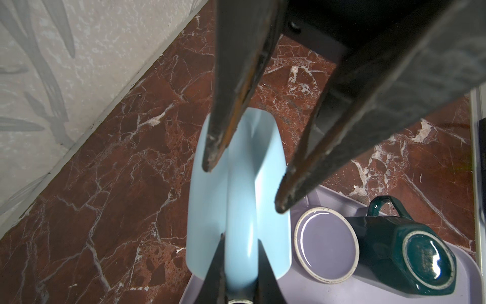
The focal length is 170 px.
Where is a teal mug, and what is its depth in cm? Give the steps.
Pixel: (405, 255)
Opposite edges: (377, 279), (425, 225)
Size in pixels = sqrt((425 - 377)**2 + (279 - 225)**2) = 72 px
Real size ~ 7.5 cm
Distance = focal length * real size / size in pixels = 170 * 7.5 / 72 = 17.7 cm
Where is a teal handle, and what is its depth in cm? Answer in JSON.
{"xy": [380, 200], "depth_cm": 26.8}
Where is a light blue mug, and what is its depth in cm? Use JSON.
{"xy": [231, 193], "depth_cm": 7.4}
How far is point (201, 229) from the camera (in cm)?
10.5
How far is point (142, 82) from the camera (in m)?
0.406
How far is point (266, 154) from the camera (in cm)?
11.2
